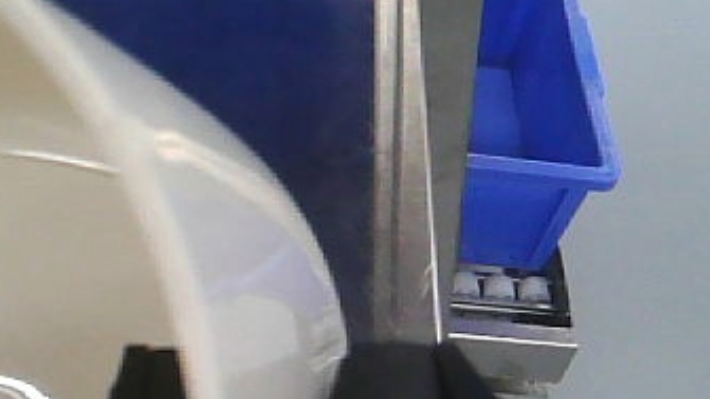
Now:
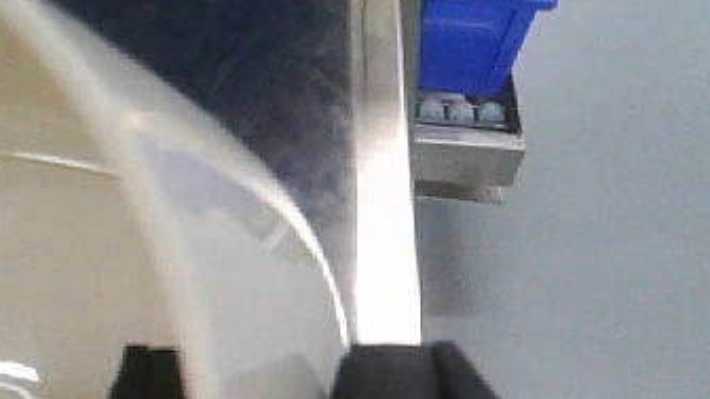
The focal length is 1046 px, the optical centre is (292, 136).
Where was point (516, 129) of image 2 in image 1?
[565, 318]
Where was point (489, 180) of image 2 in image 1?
[533, 376]
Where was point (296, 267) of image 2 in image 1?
moved
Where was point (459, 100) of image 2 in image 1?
[497, 273]
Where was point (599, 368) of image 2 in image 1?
out of view
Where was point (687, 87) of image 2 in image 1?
out of view
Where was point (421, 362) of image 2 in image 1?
on the gripper
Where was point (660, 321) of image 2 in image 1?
out of view
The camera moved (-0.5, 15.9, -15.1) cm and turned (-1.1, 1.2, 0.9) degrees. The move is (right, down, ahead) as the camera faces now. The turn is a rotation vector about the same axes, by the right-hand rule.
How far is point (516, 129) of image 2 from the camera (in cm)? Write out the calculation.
Match in image 1: (565, 318)
Lens distortion: small
Corrected for the turn = (565, 318) rotated by (1.1, -1.2, -0.9) degrees = (544, 292)
Shift in y = 292 − 129 = 163 px
Pixels from centre = 292 − 136 = 156 px
Depth = (focal length × move down − pixels from centre × move ahead) / shift = (1046 × 15.9 − 156 × (-15.1)) / 163 = (16631.4 − (-2355.6)) / 163 = 18987 / 163 = 116.5 cm
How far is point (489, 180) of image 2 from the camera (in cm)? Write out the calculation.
Match in image 1: (533, 376)
Lens distortion: small
Corrected for the turn = (533, 376) rotated by (1.1, -1.2, -0.9) degrees = (513, 350)
Shift in y = 350 − 180 = 170 px
Pixels from centre = 350 − 136 = 214 px
Depth = (focal length × move down − pixels from centre × move ahead) / shift = (1046 × 15.9 − 214 × (-15.1)) / 170 = (16631.4 − (-3231.4)) / 170 = 19862.8 / 170 = 116.8 cm
